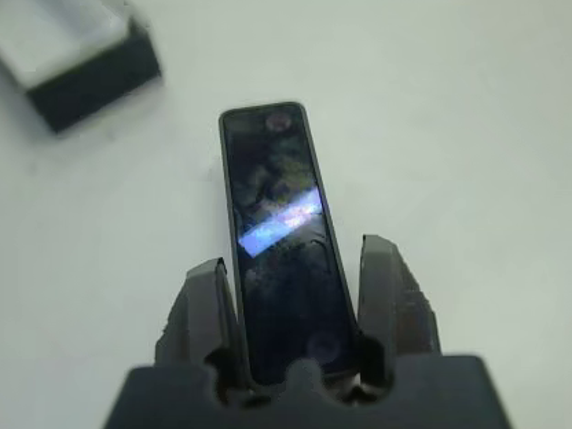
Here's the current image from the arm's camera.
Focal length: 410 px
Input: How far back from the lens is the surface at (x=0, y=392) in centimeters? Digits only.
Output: 10.8
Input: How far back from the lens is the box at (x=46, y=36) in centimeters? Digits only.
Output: 18.5
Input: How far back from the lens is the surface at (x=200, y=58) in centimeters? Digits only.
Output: 17.5
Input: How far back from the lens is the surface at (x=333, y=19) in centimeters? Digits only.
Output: 18.6
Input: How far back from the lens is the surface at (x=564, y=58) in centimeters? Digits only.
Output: 16.7
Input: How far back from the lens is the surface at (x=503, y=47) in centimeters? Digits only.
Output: 17.2
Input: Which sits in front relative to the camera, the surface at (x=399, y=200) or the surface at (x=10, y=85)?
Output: surface at (x=399, y=200)
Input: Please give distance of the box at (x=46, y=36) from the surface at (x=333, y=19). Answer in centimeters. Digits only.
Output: 11.9
